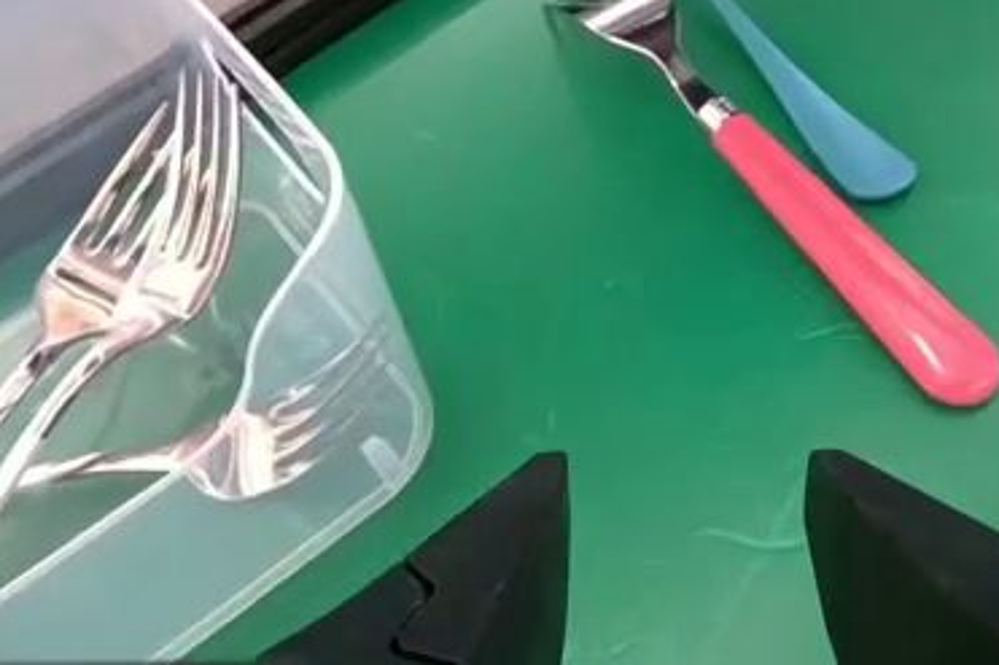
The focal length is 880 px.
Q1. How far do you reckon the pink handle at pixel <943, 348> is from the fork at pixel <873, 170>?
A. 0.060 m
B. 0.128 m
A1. A

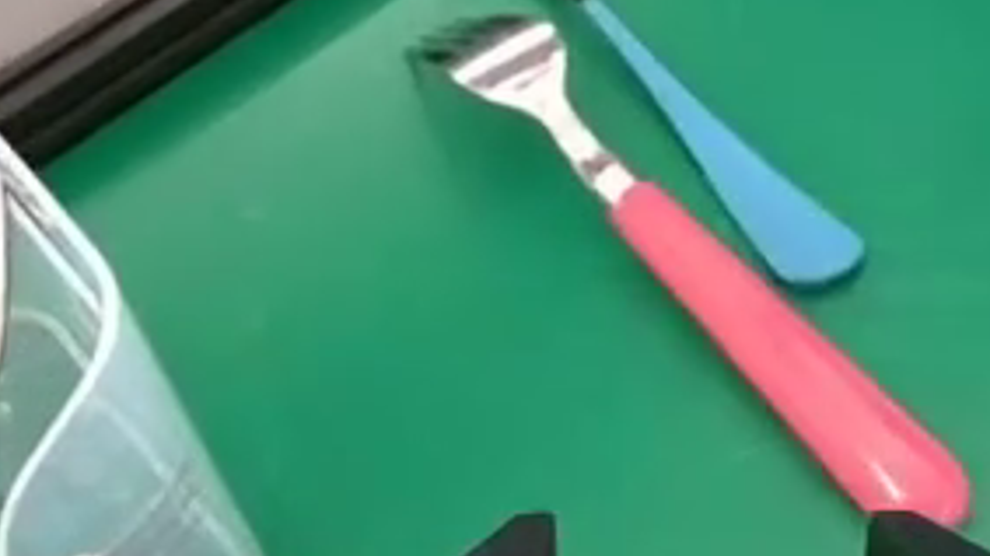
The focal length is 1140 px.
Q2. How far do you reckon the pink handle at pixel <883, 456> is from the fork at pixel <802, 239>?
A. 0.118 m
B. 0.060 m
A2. B

